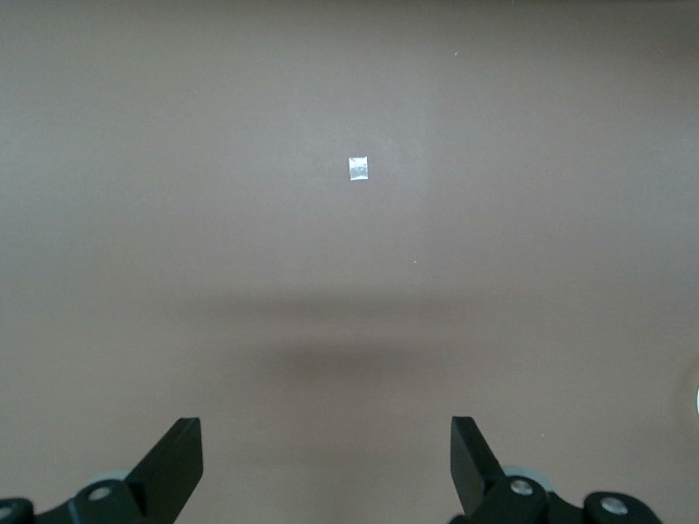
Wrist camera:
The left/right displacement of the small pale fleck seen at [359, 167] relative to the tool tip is 19 millimetres to the right.
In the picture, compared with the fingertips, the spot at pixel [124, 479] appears lower.
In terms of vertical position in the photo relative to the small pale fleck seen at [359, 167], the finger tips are further down.
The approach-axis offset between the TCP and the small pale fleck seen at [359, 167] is 419 millimetres.
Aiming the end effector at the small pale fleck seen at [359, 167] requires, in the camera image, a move up.
